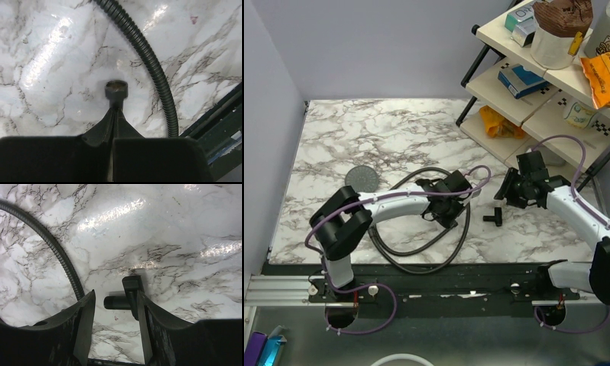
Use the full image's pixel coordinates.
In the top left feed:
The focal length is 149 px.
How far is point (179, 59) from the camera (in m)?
0.158
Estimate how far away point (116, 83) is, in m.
0.152
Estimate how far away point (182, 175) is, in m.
0.030
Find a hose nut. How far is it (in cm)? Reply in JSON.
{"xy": [116, 90], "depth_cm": 14.3}
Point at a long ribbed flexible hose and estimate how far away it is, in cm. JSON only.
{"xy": [153, 66], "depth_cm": 14.3}
